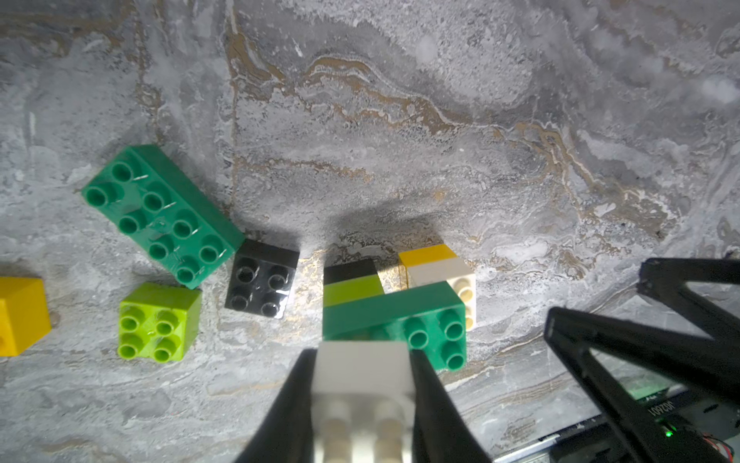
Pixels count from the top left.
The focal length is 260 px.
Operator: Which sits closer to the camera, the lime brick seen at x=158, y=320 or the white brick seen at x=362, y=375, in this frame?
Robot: white brick
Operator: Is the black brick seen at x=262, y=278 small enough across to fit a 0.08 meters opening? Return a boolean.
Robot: True
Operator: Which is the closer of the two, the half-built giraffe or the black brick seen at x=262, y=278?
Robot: half-built giraffe
